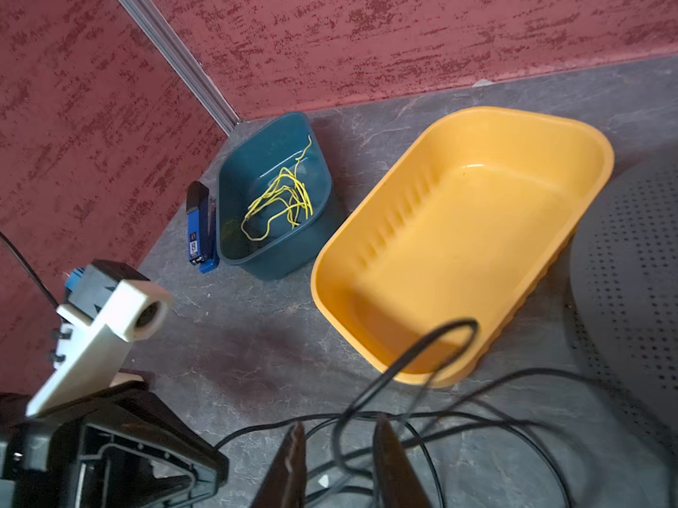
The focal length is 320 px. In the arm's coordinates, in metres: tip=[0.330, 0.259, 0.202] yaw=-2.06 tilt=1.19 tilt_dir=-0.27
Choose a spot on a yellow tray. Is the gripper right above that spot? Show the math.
Yellow tray: pixel (454, 237)
Spot straight below the gripper: (455, 488)
Error right in the picture: about 0.048 m
Error up in the picture: about 0.200 m
Picture right, in the arm's axes = (cos(yaw), sin(yaw)) = (cos(-2.06), sin(-2.06)) = (-0.470, -0.883)
Picture up, in the arm's axes = (-sin(yaw), cos(yaw)) = (0.883, -0.470)
Move = error right * picture right + error up * picture up = 0.048 * (-0.470, -0.883) + 0.200 * (0.883, -0.470) = (0.154, -0.136) m
Goal = tip + move = (0.330, 0.259) + (0.154, -0.136) = (0.484, 0.123) m
Length of the move = sqrt(0.154^2 + (-0.136)^2) = 0.205 m
Lined up (within 0.02 m)? 0.205 >= 0.02, so no
